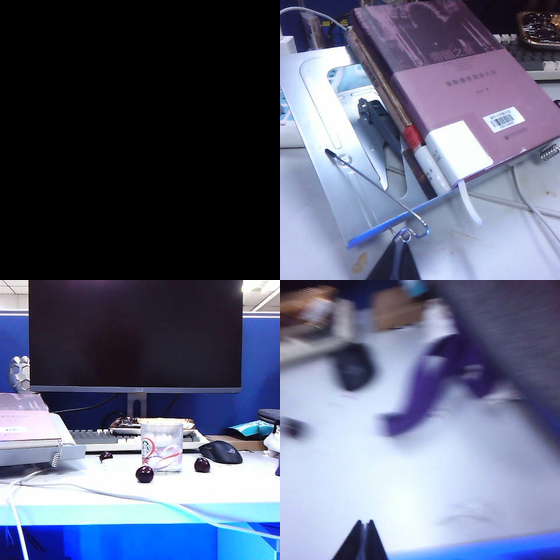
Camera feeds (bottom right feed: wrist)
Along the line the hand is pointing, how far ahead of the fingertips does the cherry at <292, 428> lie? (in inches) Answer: About 8.6 inches
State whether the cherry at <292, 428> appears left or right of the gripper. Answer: Left
